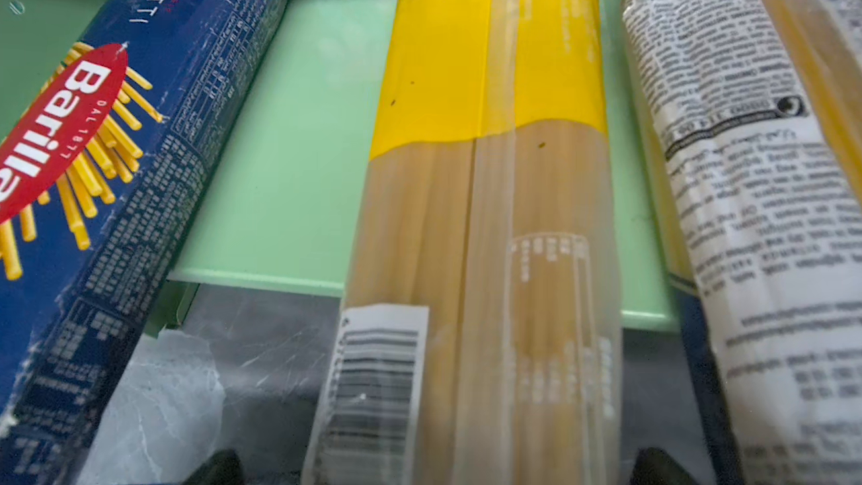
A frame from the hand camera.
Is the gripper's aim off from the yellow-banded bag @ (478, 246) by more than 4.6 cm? No.
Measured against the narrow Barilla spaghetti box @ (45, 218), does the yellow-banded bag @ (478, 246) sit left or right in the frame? right
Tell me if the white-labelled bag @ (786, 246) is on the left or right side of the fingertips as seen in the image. right
